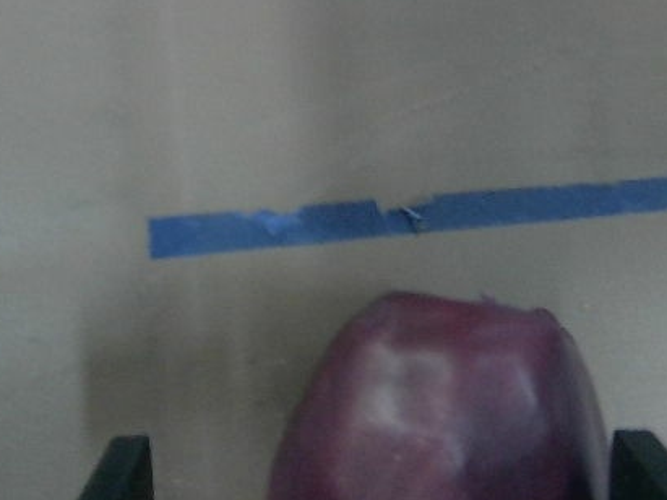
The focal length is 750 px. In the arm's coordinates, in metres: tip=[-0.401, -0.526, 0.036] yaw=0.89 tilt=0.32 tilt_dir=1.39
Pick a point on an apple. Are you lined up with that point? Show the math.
Apple: pixel (443, 437)
Where the gripper would land: (376, 449)
Error right in the picture ~ 0.012 m
Error up in the picture ~ 0.003 m
Picture right, in the arm's axes = (cos(yaw), sin(yaw)) = (cos(0.89), sin(0.89)) = (0.629, 0.777)
Picture up, in the arm's axes = (-sin(yaw), cos(yaw)) = (-0.777, 0.629)
Move = error right * picture right + error up * picture up = 0.012 * (0.629, 0.777) + 0.003 * (-0.777, 0.629) = (0.005, 0.011) m
Goal = tip + move = (-0.401, -0.526) + (0.005, 0.011) = (-0.396, -0.515) m
Length of the move = sqrt(0.005**2 + 0.011**2) = 0.012 m
Lined up (within 0.02 m)? 0.012 < 0.02, so yes
